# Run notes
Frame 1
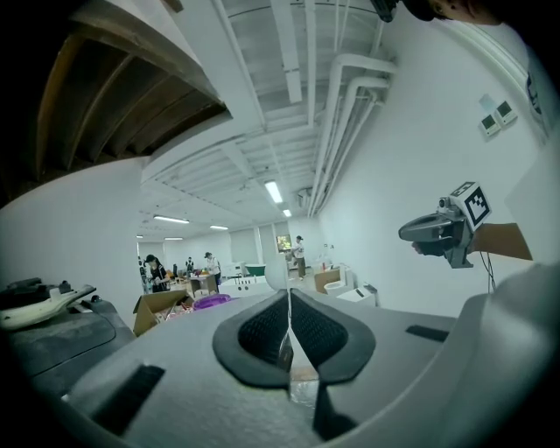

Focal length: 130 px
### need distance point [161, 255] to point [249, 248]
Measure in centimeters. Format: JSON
{"estimate_cm": 434}

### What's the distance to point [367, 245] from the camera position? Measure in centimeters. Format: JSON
{"estimate_cm": 185}

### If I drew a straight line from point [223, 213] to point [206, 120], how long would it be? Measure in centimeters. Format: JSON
{"estimate_cm": 350}

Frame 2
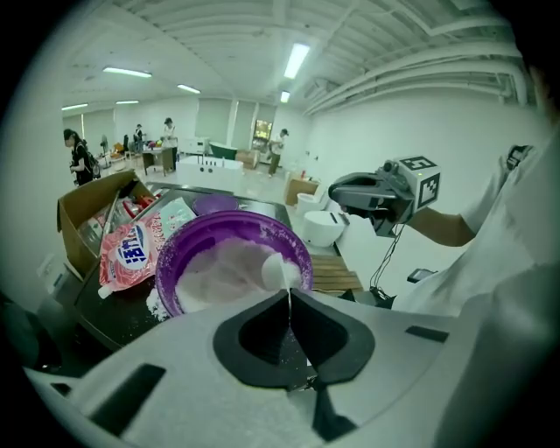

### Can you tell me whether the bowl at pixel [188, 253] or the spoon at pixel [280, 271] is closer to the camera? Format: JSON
{"estimate": "spoon"}

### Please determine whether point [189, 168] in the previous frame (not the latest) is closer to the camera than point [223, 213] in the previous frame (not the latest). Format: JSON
{"estimate": true}

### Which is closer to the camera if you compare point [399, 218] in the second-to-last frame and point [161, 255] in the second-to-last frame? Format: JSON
{"estimate": "point [399, 218] in the second-to-last frame"}

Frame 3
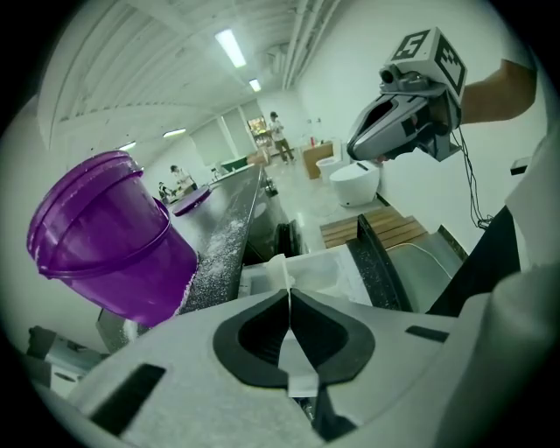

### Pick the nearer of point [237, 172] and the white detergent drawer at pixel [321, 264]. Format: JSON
{"estimate": "white detergent drawer at pixel [321, 264]"}

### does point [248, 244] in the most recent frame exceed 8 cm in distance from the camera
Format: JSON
{"estimate": true}

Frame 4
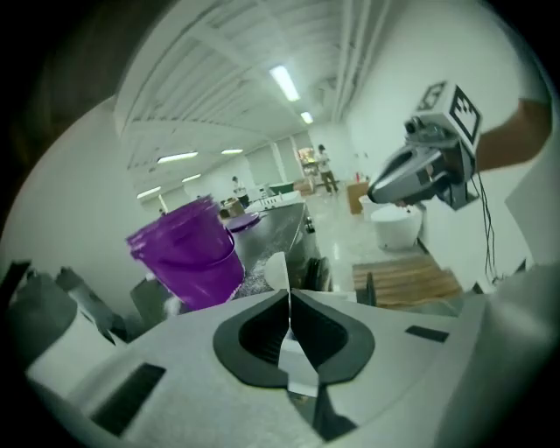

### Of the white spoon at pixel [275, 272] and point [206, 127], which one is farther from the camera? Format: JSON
{"estimate": "point [206, 127]"}

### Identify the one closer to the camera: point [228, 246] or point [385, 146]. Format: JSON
{"estimate": "point [228, 246]"}

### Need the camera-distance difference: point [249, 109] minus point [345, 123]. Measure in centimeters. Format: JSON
{"estimate_cm": -131}

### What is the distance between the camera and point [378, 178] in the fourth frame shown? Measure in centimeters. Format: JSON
{"estimate_cm": 16}

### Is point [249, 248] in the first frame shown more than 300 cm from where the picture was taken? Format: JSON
{"estimate": true}

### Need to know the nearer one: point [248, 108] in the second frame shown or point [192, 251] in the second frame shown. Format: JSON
{"estimate": "point [192, 251] in the second frame shown"}

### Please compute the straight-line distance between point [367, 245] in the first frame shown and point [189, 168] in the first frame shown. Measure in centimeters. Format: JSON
{"estimate_cm": 313}

